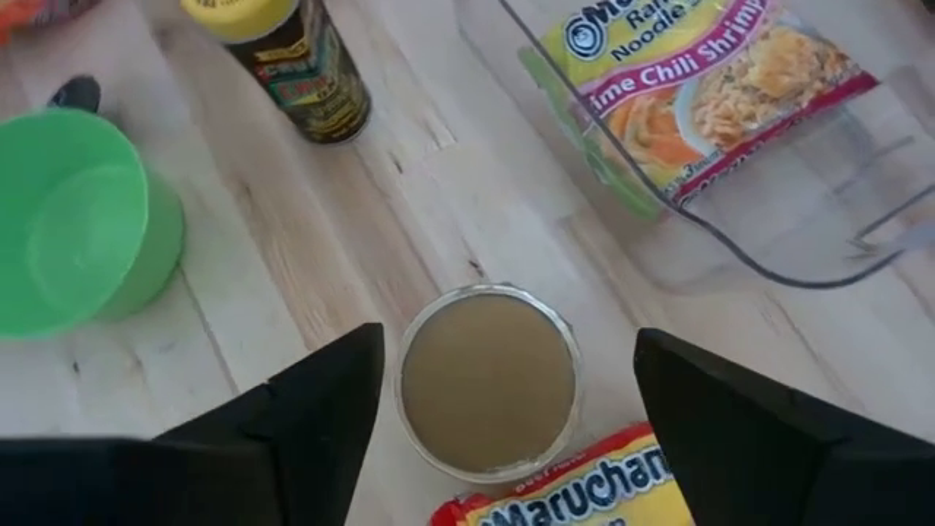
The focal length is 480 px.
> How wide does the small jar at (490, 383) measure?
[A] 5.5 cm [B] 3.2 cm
A
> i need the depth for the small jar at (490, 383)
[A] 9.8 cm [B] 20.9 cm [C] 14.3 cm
C
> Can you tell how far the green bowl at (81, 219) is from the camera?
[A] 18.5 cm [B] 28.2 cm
B
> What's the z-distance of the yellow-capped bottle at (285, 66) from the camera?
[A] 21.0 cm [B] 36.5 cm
A
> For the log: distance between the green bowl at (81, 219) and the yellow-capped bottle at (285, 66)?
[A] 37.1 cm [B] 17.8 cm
B
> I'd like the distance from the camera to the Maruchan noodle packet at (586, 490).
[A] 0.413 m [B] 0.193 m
B
